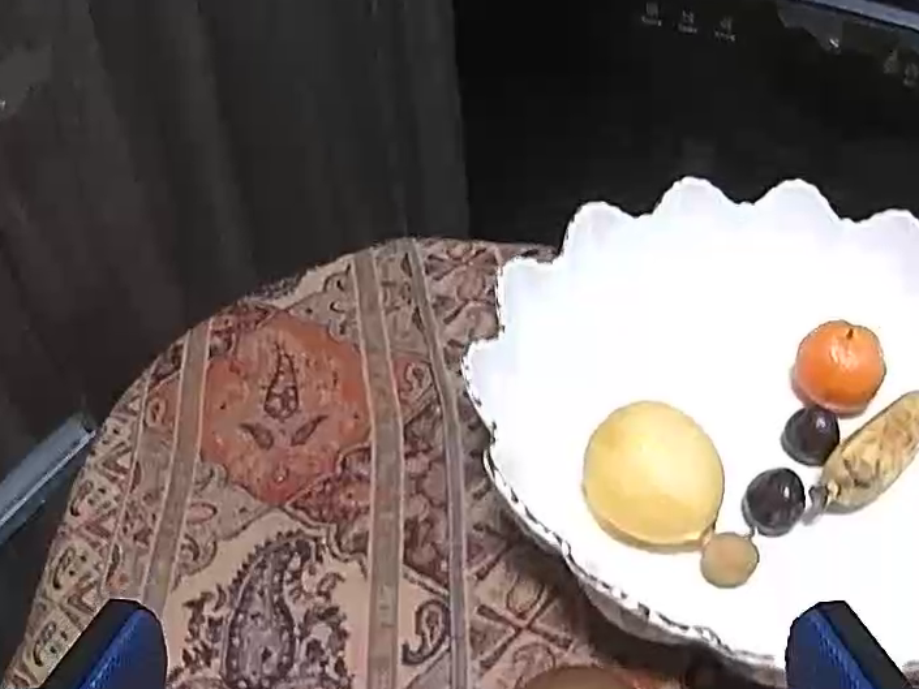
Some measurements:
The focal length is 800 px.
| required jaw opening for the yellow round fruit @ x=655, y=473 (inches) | 2.3 |
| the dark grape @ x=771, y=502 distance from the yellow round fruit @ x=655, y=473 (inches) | 2.3 |
